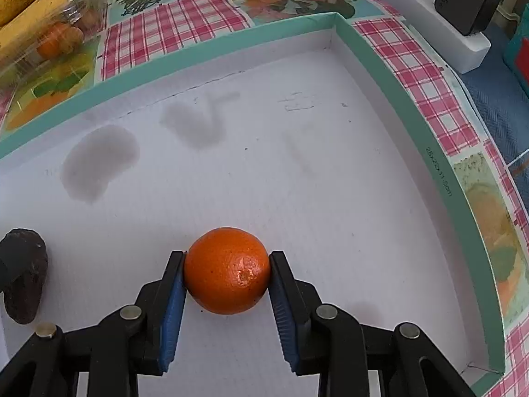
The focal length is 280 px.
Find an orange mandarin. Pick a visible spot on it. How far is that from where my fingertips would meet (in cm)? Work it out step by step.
Where the fingertips would meet: at (226, 264), depth: about 12.9 cm
Orange mandarin: at (227, 269), depth: about 10.2 cm
Ahead = object depth - fingertip depth = 10.2 - 12.9 = -2.7 cm
Right of the fingertips: about 0.0 cm
Down from the fingertips: about -0.6 cm
Distance = sqrt(ahead^2 + right^2 + down^2) = sqrt((-2.7)^2 + 0.0^2 + (-0.6)^2) = 2.8 cm
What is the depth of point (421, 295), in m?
0.11
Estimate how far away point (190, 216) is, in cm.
14.7
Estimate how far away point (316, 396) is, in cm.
10.4
